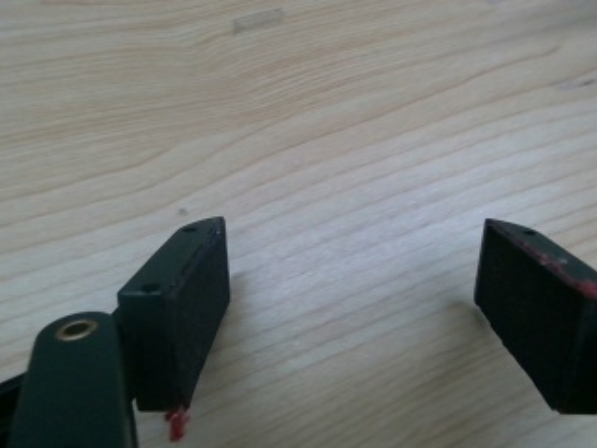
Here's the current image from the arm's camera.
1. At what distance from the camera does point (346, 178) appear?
12.8 cm.
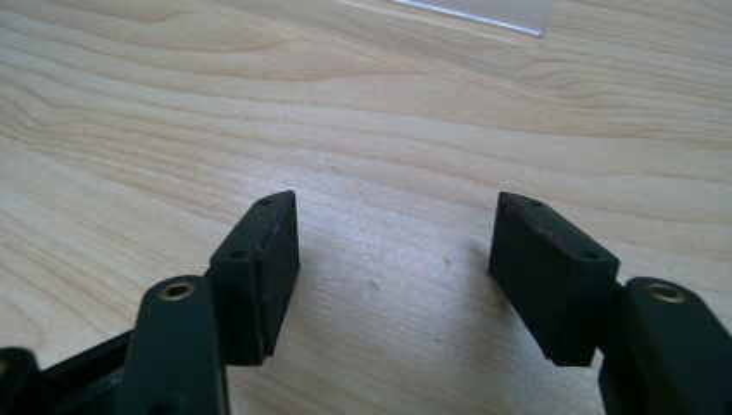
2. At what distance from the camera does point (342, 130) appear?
13.1 cm.
